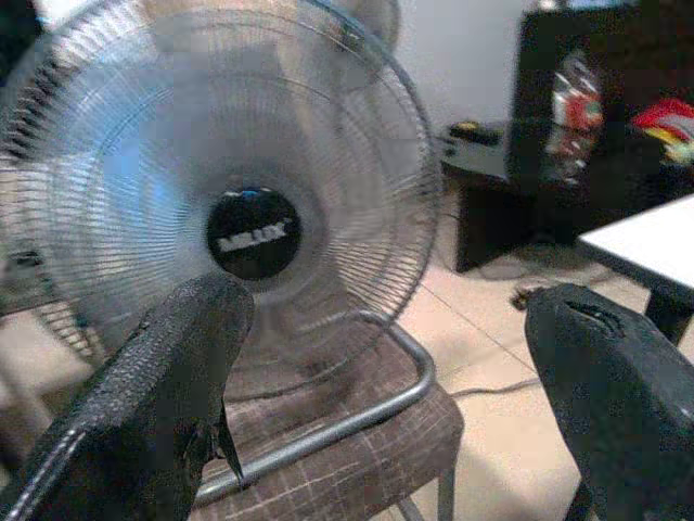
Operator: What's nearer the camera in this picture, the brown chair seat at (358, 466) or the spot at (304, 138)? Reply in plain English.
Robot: In this photo, of the brown chair seat at (358, 466) and the spot at (304, 138), the one closer to the camera is the spot at (304, 138).
